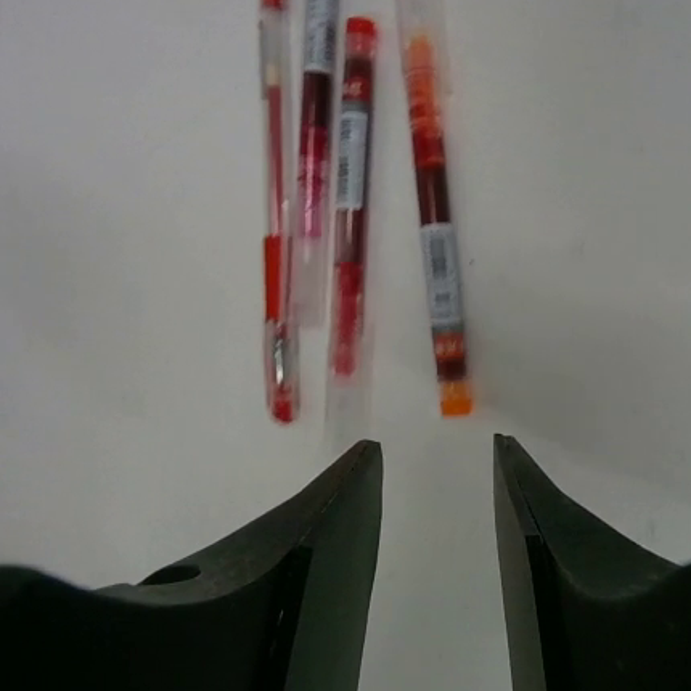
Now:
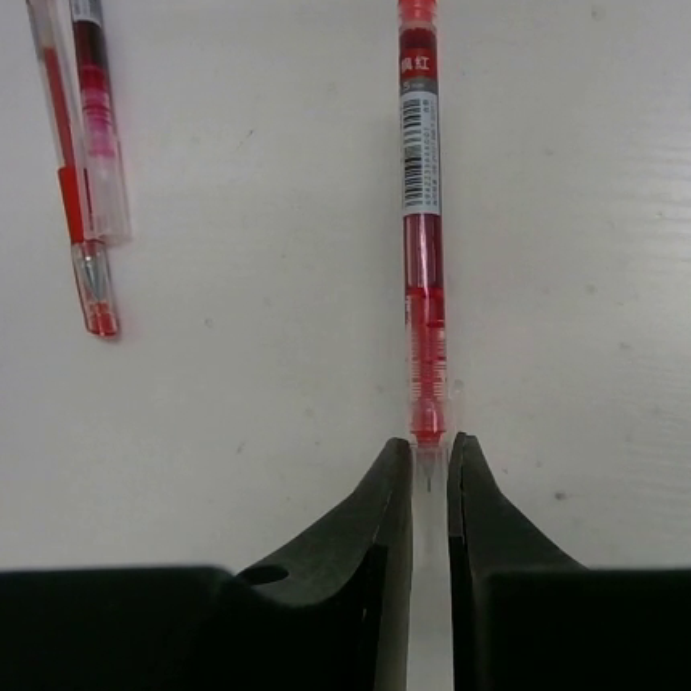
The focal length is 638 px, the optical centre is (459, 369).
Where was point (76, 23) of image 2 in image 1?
[306, 73]
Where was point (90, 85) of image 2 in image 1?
[309, 153]
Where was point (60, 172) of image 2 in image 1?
[266, 241]
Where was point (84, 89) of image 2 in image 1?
[302, 155]
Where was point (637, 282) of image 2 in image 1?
out of view
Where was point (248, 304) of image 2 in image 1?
[428, 455]
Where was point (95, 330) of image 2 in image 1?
[276, 414]
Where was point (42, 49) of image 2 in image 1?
[267, 87]
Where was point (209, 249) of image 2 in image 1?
[401, 380]
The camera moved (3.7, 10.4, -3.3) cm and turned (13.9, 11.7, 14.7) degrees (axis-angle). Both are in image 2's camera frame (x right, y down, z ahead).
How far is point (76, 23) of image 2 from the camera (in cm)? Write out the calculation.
In image 1: (306, 73)
Lens distortion: small
Without the rotation = (306, 73) rotated by (-13.9, -11.7, -14.7) degrees = (124, 292)
Shift in y = 292 - 23 = 269 px
Pixels from centre = 292 - 369 = -77 px
Depth = (focal length × move down - pixels from centre × move ahead) / shift = (638 × 10.4 - (-77) × (-3.3)) / 269 = (6635.2 - 254.1) / 269 = 6381.1 / 269 = 23.7 cm
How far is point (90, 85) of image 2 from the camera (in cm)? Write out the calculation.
In image 1: (309, 153)
Lens distortion: small
Without the rotation = (309, 153) rotated by (-13.9, -11.7, -14.7) degrees = (140, 367)
Shift in y = 367 - 85 = 282 px
Pixels from centre = 367 - 369 = -2 px
Depth = (focal length × move down - pixels from centre × move ahead) / shift = (638 × 10.4 - (-2) × (-3.3)) / 282 = (6635.2 - 6.6) / 282 = 6628.6 / 282 = 23.5 cm
